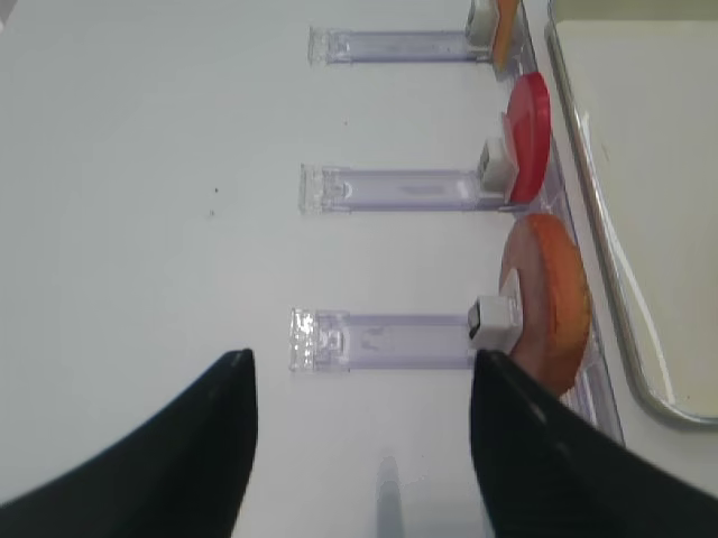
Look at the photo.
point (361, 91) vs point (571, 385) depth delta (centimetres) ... 18.6
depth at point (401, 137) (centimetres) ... 42.3
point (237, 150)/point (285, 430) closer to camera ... point (285, 430)
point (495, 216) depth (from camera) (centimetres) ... 38.6
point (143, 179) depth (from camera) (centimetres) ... 40.4
